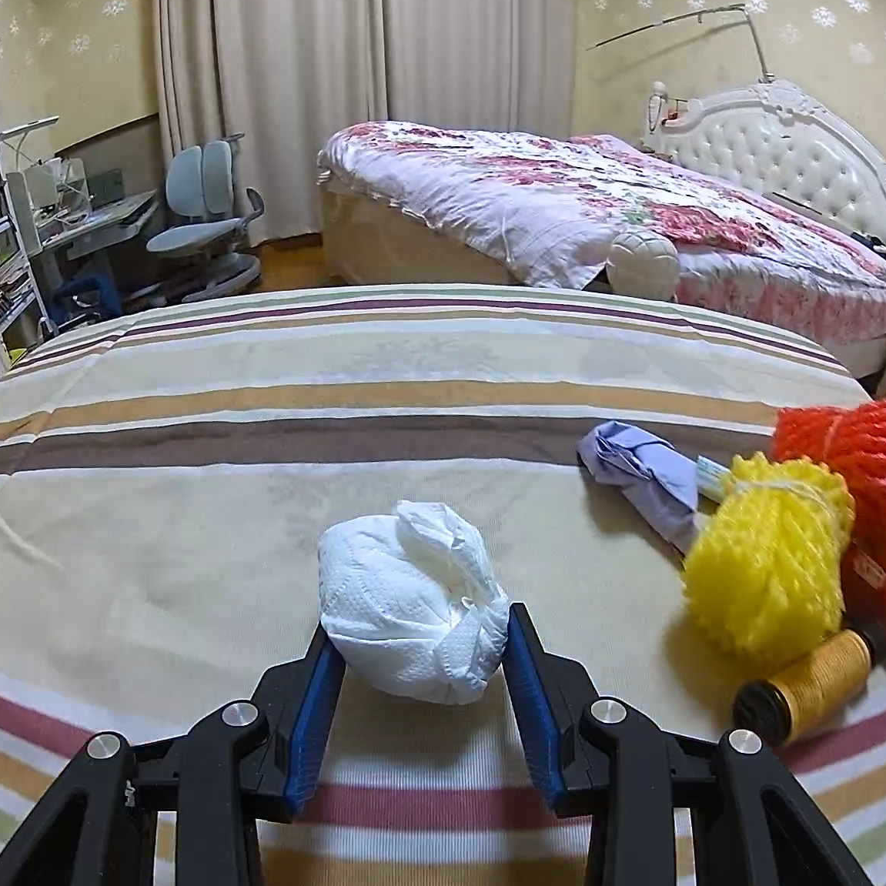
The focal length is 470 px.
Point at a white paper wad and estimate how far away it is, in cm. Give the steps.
Position in the image: (412, 604)
Opposite edges: (414, 502), (414, 699)
Apparent span = 699 - 502 = 197 px
Physical span ≈ 4.7 cm
Depth = focal length × physical span / apparent span = 470 × 4.7 / 197 = 11.2 cm
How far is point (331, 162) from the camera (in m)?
1.387
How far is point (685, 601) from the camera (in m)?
0.138
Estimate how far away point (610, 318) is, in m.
0.282
